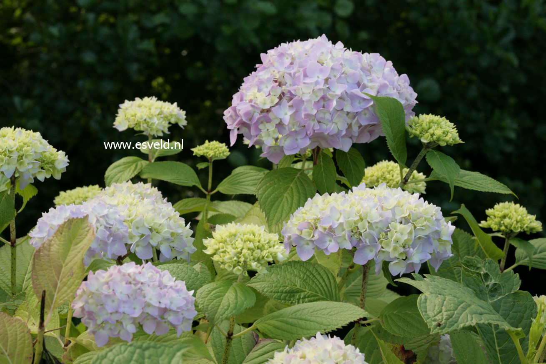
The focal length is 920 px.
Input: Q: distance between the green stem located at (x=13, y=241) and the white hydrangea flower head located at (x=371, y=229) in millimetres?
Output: Around 426 millimetres.
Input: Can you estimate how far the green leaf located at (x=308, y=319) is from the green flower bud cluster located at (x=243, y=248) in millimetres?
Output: Around 95 millimetres.
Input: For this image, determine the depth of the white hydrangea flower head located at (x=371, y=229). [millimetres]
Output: Around 916 millimetres.
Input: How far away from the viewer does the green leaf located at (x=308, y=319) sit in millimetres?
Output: Around 865 millimetres.
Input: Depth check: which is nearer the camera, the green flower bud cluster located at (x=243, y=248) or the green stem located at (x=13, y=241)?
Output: The green flower bud cluster.
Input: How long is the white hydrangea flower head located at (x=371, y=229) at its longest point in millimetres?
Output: Around 166 millimetres.
